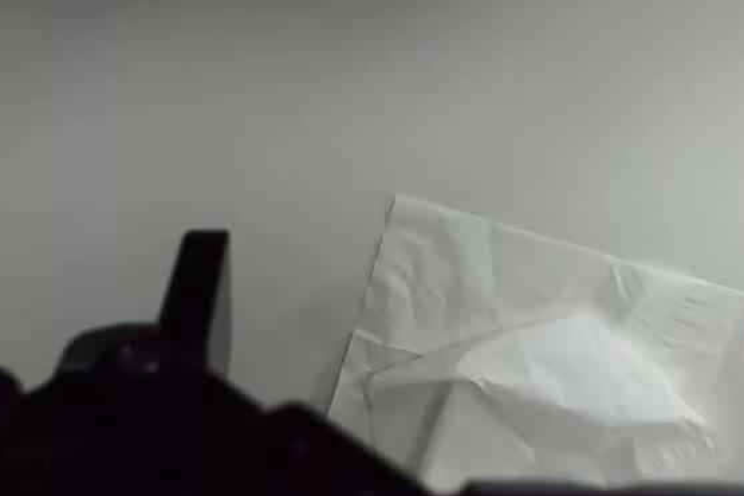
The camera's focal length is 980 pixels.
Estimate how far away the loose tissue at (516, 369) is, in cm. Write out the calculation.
Physical span ≈ 22.8 cm
Endpoints: (355, 324), (718, 426)
Apparent span = √((718 - 355)² + (426 - 324)²) = 377 px
Distance from the camera = focal length · physical span / apparent span = 980 · 22.8 / 377 = 59.3 cm
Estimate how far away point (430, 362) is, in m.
0.60
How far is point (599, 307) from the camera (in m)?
0.59
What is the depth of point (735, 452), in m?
0.62
